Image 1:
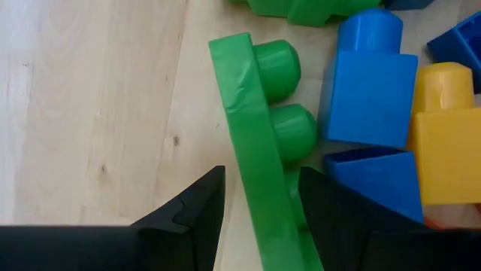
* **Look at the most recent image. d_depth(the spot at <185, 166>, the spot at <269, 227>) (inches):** 1.5
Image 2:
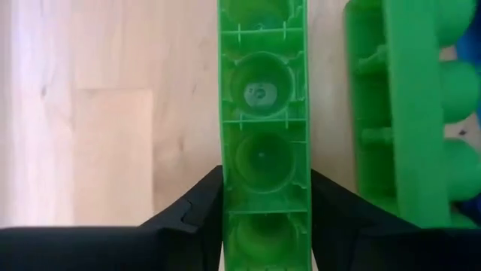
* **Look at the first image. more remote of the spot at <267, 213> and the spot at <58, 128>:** spot at <58, 128>
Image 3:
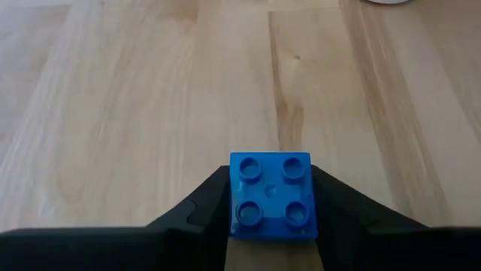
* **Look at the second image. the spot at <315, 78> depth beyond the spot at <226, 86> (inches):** 1.0
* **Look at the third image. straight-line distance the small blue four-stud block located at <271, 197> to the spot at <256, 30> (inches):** 4.3
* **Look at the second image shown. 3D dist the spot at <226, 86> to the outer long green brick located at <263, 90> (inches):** 0.6
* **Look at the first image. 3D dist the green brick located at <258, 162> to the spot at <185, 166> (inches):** 2.2
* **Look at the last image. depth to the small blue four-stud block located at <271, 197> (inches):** 3.5
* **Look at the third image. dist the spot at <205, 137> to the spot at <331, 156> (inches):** 2.4
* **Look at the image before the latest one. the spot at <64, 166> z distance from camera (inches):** 5.2
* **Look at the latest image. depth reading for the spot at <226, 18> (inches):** 6.2
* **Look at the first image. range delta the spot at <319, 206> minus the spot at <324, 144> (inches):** -1.2
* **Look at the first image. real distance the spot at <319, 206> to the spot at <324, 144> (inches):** 1.6
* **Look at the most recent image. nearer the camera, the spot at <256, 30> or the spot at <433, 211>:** spot at <433, 211>
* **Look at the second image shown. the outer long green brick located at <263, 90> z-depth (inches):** 3.7
